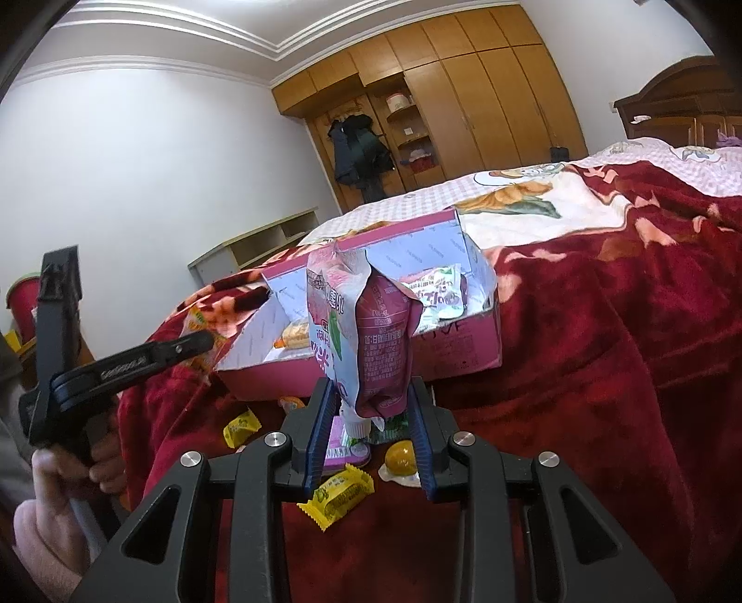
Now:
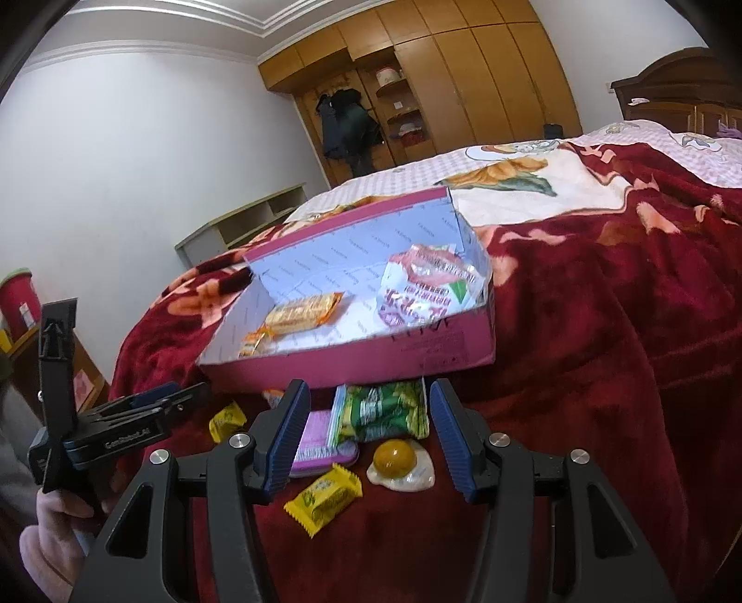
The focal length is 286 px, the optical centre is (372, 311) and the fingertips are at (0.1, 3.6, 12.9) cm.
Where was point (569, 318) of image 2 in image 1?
[569, 326]
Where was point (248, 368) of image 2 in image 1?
[265, 375]
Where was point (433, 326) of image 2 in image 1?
[444, 330]
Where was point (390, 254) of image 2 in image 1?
[401, 274]
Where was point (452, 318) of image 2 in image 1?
[462, 322]
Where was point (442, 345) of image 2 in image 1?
[453, 348]
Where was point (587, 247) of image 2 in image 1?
[586, 262]
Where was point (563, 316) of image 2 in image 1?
[563, 324]
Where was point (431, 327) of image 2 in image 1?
[443, 330]
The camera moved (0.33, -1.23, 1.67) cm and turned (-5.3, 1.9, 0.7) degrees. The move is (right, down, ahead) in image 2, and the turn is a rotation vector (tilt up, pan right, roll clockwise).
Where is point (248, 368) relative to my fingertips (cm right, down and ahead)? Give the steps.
Same point in image 1: (265, 375)
Lens distortion: small
Without the rotation = (265, 375) rotated by (5.3, -1.9, -0.7) degrees = (257, 350)
Parallax in y = 350 − 368 = -18 px
Pixels from centre = 350 − 311 = 39 px
Depth = (focal length × move down − pixels from centre × move ahead) / parallax = (286 × (-1.23) − 39 × 1.67) / (-18) = (-351.78 − 65.13) / (-18) = -416.91 / (-18) = 23.2 cm
Right of the camera ≈ -10.9 cm
Down from the camera ≈ 5.0 cm
Offset = (right, down, depth) − fingertips = (-10.9, 5.0, 23.2) − (0.1, 3.6, 12.9) = (-11.0, 1.4, 10.3) cm
Would the fingertips close on that exact spot? no
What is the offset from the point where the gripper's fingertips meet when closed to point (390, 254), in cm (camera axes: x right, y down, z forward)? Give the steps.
Same point in image 1: (401, 274)
Lens distortion: small
Without the rotation = (401, 274) rotated by (5.3, -1.9, -0.7) degrees = (391, 247)
Parallax in y = 247 − 254 = -7 px, too small to triangulate
Estimated depth ≈ 32.9 cm
Right of the camera = (x − centre x) × depth / focal length = (390 − 372) × 32.9 / 286 = 2.1 cm
Down from the camera = (y − centre y) × depth / focal length = (254 − 311) × 32.9 / 286 = -6.6 cm
Offset = (right, down, depth) − fingertips = (2.1, -6.6, 32.9) − (0.1, 3.6, 12.9) = (2.0, -10.2, 20.0) cm
Would the fingertips close on that exact spot? no
